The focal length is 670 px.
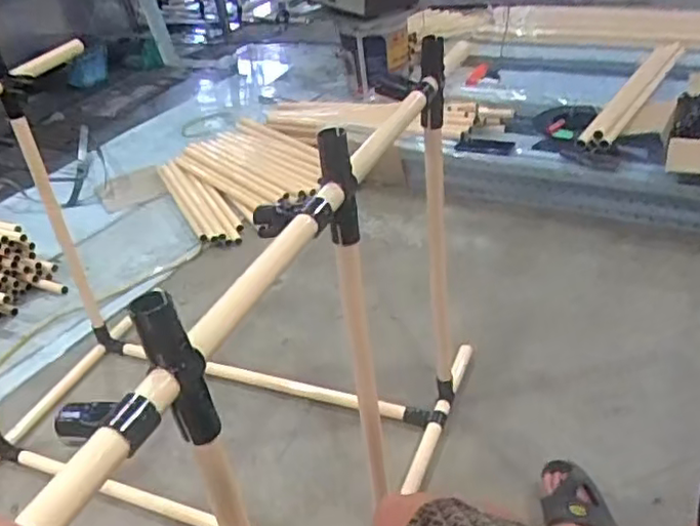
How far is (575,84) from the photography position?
2641 millimetres

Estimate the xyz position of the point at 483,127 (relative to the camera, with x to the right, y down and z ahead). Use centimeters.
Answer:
(41.1, -41.8, 209.9)

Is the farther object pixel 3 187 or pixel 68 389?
pixel 3 187

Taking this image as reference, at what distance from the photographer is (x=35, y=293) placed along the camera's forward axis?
5.764 feet

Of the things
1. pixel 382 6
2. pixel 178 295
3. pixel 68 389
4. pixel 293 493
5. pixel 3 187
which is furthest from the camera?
pixel 382 6

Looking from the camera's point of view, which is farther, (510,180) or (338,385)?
(510,180)

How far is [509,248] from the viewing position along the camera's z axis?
5.875 ft

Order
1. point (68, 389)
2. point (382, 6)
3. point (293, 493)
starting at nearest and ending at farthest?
point (293, 493) → point (68, 389) → point (382, 6)

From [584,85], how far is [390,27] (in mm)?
815

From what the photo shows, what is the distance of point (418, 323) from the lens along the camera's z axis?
5.093 feet

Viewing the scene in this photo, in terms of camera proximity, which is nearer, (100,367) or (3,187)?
(100,367)

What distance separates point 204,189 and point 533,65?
58.48 inches

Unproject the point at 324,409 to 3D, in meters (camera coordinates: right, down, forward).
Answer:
(-0.052, 0.298, 1.355)

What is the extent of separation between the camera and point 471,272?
5.665ft

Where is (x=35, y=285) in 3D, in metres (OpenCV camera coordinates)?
(-0.846, 0.061, 1.768)

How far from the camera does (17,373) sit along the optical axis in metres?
1.54

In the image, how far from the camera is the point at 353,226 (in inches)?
28.57

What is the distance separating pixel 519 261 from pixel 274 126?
1.04 metres

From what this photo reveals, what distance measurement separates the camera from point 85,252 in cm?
188.6

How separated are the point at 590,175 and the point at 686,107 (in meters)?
0.34

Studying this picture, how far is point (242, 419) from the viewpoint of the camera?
132.7 cm

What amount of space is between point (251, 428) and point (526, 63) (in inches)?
80.74

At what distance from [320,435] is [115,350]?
0.57m
